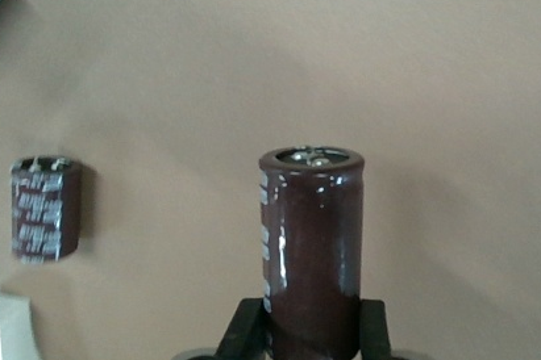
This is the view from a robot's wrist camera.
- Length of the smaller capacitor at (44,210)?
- 51 mm
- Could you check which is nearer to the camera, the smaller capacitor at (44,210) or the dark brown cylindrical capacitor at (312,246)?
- the dark brown cylindrical capacitor
